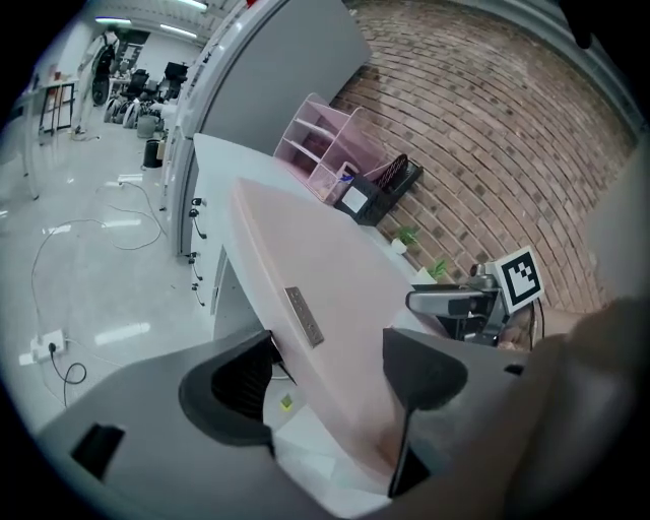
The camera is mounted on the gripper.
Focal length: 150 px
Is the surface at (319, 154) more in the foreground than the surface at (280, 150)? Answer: no
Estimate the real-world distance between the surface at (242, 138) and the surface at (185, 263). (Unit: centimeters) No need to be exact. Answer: 76 centimetres
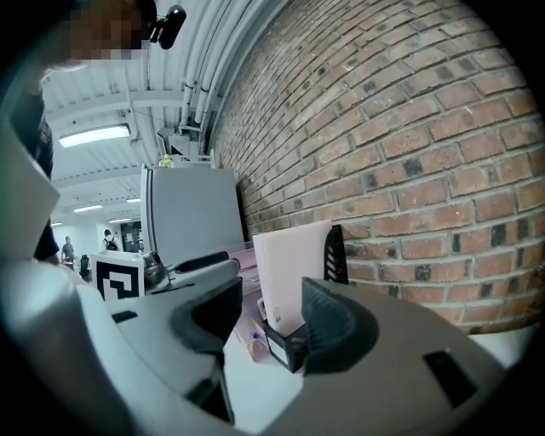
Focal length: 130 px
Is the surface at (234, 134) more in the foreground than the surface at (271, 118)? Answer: no
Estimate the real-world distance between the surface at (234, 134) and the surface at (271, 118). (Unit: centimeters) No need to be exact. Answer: 51 centimetres
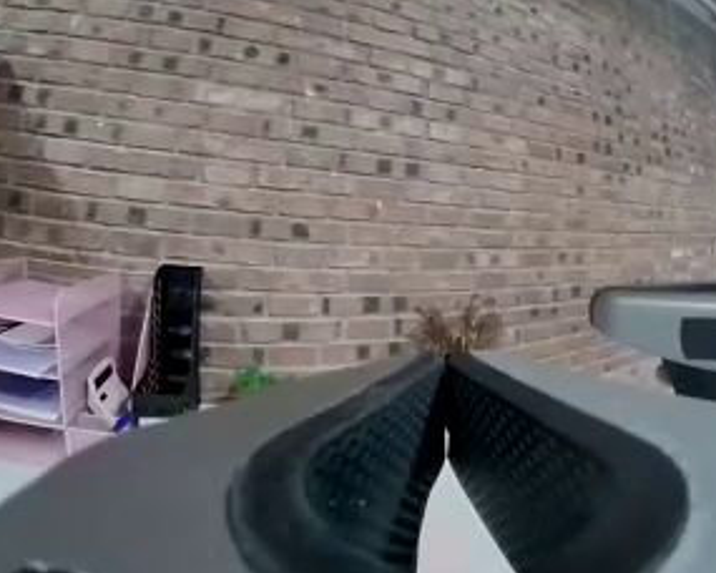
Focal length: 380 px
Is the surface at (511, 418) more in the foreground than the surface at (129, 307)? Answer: yes
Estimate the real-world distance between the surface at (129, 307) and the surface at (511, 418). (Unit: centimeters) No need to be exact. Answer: 91 centimetres
